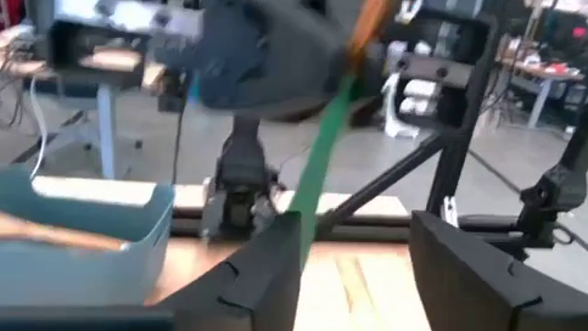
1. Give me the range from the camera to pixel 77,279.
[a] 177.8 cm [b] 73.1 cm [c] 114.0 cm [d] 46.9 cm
d
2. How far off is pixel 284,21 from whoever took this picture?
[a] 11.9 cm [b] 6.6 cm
a
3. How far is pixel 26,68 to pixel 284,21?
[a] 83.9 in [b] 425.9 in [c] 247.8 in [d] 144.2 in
a
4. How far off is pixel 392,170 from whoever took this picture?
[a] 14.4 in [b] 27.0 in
b
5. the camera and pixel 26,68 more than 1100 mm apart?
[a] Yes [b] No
a
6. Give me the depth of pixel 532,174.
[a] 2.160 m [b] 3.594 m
b
